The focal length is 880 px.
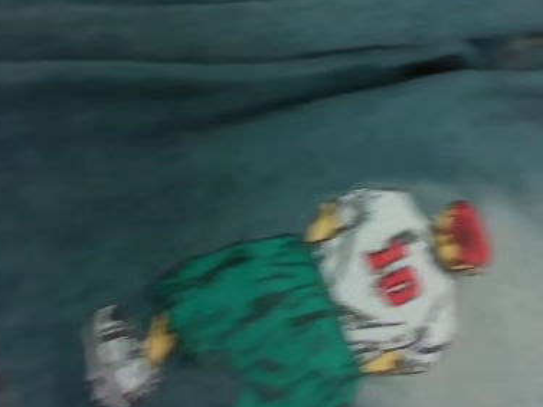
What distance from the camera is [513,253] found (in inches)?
12.69

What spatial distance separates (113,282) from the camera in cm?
21.7

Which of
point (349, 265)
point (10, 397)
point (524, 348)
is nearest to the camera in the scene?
point (10, 397)

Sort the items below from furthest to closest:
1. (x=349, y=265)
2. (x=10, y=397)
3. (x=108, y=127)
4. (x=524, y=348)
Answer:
(x=524, y=348), (x=349, y=265), (x=108, y=127), (x=10, y=397)

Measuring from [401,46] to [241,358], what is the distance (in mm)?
116

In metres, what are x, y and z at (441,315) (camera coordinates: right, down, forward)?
(0.054, 0.036, 0.290)

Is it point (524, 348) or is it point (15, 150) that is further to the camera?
point (524, 348)

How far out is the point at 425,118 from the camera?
0.298m

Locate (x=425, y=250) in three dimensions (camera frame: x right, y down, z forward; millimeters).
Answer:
(50, 16, 293)

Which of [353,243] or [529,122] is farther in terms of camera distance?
[529,122]

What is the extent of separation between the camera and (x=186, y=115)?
0.238 meters

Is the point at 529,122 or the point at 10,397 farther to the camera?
the point at 529,122

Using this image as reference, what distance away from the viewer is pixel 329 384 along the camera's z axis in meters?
0.253

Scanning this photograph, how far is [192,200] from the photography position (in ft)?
0.779

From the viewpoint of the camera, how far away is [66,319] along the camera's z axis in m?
0.206

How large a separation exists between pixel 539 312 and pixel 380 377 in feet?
0.278

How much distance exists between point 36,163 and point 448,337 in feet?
0.489

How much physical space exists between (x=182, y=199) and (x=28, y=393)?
68mm

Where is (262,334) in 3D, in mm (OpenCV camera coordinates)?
(-2, 36, 242)

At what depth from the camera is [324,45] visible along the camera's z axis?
26.6 centimetres

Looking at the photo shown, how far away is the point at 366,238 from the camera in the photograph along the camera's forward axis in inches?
10.90

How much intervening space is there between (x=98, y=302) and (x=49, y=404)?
0.028 meters
